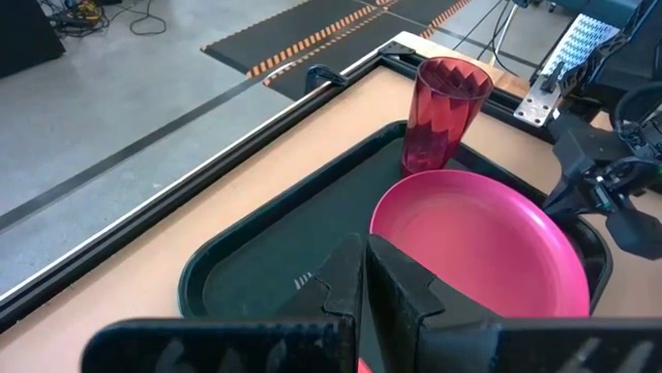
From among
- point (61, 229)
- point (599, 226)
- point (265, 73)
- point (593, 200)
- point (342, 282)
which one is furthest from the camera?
point (265, 73)

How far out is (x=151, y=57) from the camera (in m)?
2.15

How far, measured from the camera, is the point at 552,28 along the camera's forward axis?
2.83 m

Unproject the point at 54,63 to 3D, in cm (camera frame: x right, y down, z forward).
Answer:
(-173.7, -78.3, 205.8)

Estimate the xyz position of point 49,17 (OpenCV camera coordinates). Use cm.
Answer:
(-187.0, -113.3, 217.9)

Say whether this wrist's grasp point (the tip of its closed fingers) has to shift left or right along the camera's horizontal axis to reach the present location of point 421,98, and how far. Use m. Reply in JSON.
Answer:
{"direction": "right", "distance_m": 0.094}

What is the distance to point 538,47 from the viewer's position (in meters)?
2.60

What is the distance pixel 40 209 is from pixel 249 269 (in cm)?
154.8

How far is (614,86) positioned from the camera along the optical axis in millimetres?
476

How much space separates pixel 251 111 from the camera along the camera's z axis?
73.47 inches

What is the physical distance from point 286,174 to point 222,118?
147.6 centimetres

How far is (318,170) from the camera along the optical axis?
478 millimetres

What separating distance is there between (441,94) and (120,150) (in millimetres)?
1732

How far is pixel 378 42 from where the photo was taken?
2385mm

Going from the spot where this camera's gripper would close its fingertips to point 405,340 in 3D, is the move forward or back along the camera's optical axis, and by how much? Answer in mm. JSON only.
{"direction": "back", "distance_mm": 44}

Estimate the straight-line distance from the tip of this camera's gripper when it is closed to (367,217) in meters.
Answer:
0.34

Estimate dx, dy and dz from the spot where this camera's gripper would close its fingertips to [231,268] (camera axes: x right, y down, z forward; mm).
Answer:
(-132, 74, 286)

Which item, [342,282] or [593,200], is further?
[593,200]

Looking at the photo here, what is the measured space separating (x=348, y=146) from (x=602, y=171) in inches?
12.77

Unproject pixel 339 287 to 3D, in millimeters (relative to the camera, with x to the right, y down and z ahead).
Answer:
(1, 20, 69)

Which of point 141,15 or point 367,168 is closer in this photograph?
point 367,168

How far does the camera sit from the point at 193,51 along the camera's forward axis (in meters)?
2.21

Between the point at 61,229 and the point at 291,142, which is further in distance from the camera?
the point at 61,229

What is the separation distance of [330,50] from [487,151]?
1973mm

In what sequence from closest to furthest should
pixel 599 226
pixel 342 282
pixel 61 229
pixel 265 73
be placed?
pixel 342 282, pixel 599 226, pixel 61 229, pixel 265 73

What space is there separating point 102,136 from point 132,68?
1.976 feet

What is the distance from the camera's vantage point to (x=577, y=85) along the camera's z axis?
51.3 cm
